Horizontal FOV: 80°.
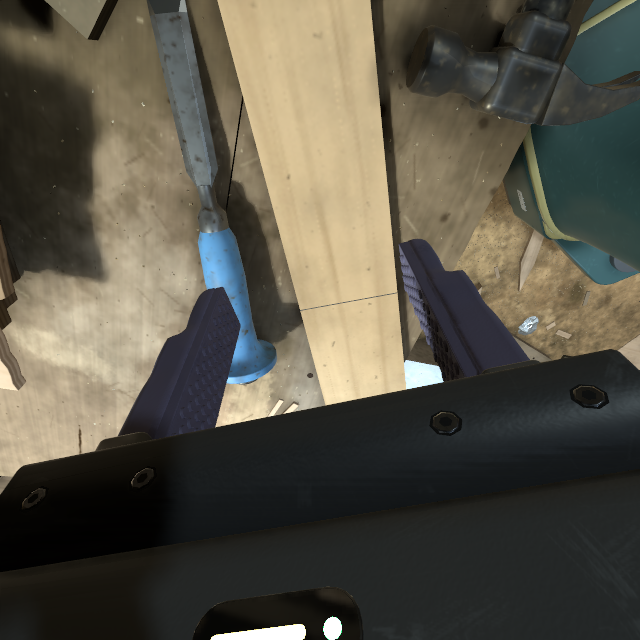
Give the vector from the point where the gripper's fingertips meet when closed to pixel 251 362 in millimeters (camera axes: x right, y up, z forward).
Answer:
(-47, -44, 121)

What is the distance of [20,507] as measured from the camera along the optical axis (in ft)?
0.216

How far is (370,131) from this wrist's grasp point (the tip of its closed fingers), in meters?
0.121

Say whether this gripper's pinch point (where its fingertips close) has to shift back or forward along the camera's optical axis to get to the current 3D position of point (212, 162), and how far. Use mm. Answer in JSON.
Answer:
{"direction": "forward", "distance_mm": 72}

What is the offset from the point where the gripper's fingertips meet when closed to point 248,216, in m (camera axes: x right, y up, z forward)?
(-0.046, 0.056, 0.102)

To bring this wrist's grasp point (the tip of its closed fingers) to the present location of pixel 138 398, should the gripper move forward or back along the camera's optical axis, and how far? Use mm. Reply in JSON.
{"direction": "back", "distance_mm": 48}

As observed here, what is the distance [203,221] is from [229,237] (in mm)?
18

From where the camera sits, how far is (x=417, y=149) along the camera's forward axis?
0.769ft

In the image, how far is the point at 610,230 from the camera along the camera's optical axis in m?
0.645

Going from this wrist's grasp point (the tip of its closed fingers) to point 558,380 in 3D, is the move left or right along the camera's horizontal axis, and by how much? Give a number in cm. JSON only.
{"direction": "right", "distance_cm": 3.9}

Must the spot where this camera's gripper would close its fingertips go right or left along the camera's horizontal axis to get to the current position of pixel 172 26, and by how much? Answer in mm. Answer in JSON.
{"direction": "left", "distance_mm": 72}

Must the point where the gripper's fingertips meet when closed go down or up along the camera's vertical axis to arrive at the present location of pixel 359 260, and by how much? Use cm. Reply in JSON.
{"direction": "up", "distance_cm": 2.8}

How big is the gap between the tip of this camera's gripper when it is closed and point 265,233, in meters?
0.124

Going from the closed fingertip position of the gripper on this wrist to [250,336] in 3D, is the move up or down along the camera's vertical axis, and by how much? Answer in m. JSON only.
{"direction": "down", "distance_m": 0.025}

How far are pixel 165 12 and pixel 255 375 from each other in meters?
0.210

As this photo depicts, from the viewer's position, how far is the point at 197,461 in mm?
64

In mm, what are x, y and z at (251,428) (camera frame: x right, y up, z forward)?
(-12, -19, 67)

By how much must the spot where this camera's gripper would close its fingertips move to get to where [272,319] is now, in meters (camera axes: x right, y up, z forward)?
(-0.035, -0.013, 0.149)

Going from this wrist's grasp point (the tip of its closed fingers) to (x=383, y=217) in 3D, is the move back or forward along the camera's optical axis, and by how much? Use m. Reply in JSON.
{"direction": "forward", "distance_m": 0.096}
